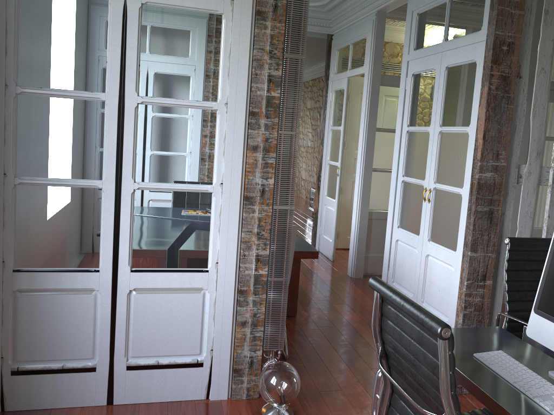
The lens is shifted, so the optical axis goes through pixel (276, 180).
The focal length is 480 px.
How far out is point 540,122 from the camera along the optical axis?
283cm

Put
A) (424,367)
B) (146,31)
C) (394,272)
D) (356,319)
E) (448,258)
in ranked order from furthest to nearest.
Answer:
(394,272) > (356,319) > (448,258) > (146,31) > (424,367)

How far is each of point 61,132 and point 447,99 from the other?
8.71ft

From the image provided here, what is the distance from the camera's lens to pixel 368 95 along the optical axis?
494 centimetres

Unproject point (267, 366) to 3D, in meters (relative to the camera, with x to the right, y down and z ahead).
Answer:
(-0.05, 0.97, 2.49)

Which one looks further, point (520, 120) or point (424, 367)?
point (520, 120)

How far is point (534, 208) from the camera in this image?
114 inches

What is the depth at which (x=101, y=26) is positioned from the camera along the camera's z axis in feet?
7.59

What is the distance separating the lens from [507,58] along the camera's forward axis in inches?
106

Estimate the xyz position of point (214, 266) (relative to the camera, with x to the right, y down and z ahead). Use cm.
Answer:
(-33, 46, 255)

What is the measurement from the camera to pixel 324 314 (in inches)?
158

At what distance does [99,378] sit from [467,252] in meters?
2.14

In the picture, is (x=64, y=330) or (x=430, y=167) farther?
(x=430, y=167)

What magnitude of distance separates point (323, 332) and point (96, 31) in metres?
2.61

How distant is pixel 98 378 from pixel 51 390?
231mm

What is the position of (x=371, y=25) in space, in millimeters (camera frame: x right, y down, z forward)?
(971, -1588, 4900)

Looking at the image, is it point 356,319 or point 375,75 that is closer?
point 356,319

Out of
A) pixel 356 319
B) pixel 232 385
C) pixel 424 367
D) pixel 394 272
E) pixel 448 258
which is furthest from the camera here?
pixel 394 272

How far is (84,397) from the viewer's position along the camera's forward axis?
8.12 feet

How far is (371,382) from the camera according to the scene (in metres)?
2.93

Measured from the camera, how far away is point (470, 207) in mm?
2781

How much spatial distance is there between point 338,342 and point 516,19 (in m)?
2.40

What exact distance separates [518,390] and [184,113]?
6.05 feet
